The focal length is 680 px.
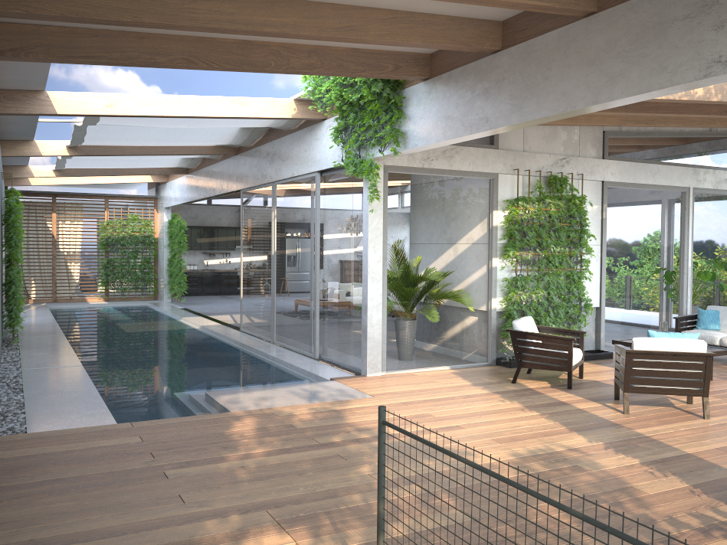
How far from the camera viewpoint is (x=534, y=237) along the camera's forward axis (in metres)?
9.50

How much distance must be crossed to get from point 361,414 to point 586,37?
12.7ft

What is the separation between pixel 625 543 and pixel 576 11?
3.71 meters

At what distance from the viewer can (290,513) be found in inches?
162

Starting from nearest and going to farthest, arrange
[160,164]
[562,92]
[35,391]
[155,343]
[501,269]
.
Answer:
[562,92] < [35,391] < [501,269] < [155,343] < [160,164]

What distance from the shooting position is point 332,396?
7391mm

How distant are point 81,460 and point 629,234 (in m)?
8.60

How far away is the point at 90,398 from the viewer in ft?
23.5

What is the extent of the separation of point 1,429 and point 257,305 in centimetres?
653

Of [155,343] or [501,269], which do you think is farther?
[155,343]

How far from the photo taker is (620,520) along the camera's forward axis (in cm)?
407

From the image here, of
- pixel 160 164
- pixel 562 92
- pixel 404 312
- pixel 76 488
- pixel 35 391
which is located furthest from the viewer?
pixel 160 164

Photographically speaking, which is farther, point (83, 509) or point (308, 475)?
point (308, 475)

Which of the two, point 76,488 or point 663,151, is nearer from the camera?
point 76,488

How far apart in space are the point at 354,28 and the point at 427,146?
210cm

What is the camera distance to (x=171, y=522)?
3.96 metres

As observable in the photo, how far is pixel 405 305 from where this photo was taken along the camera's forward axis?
8785mm

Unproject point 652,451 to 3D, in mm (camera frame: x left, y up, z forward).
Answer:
(-2313, -1433, 5478)

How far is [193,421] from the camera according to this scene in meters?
6.24

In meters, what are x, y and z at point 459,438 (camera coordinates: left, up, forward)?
(-0.81, -1.41, 5.76)

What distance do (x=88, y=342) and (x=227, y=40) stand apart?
746 centimetres

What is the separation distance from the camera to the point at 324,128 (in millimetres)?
9561

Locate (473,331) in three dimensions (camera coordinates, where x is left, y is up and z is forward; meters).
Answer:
(-1.51, -0.81, 9.30)
